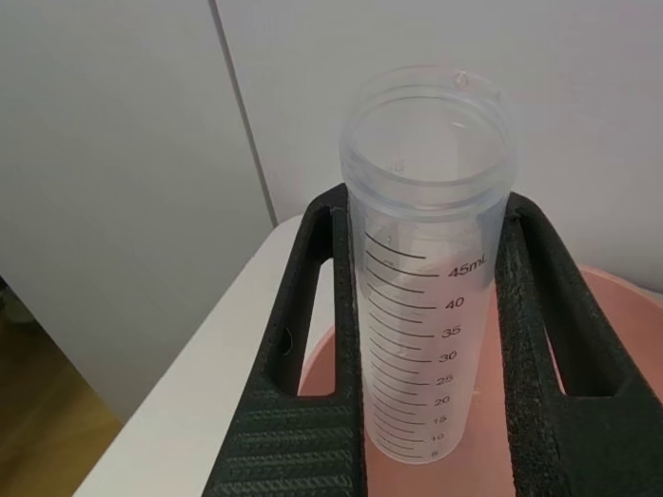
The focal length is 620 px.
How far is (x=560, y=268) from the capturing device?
3.91 inches

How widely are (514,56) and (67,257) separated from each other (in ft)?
1.626

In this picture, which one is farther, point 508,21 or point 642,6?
point 508,21

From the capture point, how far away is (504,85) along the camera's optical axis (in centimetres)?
26.3

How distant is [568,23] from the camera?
9.08 inches

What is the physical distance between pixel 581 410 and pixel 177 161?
0.367m

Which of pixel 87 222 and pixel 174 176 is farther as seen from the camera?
pixel 87 222

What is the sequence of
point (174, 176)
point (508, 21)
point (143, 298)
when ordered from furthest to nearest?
point (143, 298)
point (174, 176)
point (508, 21)

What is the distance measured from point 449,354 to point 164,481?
200mm

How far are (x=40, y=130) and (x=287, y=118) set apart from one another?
0.720 ft

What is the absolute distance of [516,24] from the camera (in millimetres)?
241

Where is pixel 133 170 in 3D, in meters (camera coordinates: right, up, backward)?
(-0.138, 0.055, -0.439)

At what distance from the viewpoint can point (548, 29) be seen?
0.774 ft

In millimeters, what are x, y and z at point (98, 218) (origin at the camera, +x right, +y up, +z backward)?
(-191, 26, -518)

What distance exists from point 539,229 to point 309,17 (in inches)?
8.14

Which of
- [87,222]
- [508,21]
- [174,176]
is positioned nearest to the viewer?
[508,21]

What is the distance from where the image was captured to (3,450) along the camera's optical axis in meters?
1.268

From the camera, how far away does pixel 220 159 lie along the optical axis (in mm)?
388

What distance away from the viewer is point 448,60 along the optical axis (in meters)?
0.266

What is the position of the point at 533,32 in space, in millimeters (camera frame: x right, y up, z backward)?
(82, 87, -240)

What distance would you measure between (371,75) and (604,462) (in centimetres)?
24.7

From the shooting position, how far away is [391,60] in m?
0.280

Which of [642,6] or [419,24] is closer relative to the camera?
[642,6]
